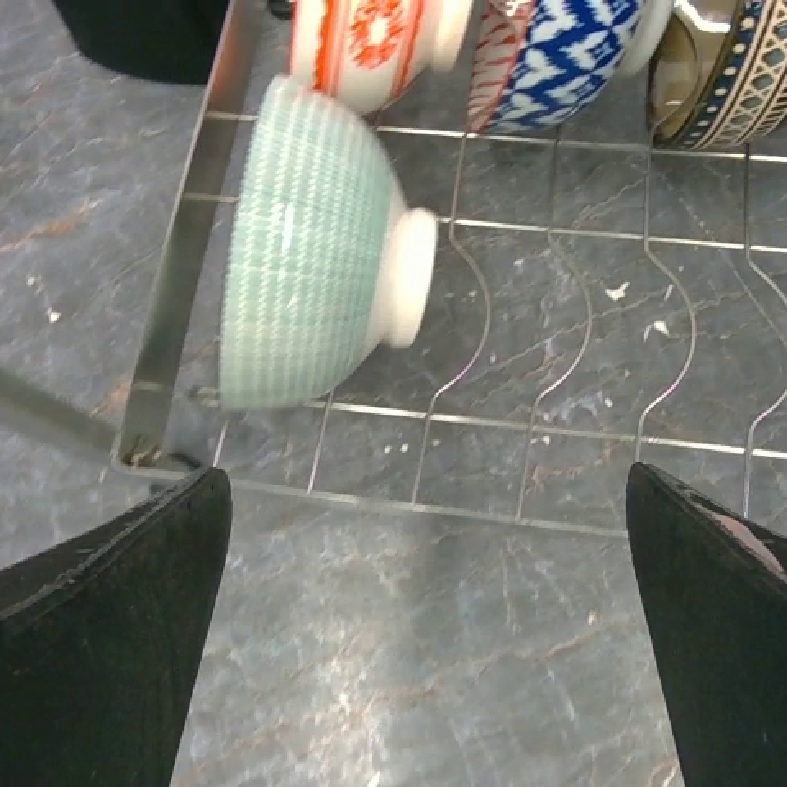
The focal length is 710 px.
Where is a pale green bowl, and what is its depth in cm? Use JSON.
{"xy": [328, 274], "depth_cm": 20.2}
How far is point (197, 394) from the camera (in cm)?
32.2
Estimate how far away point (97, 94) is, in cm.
37.6
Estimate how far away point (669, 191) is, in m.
0.33
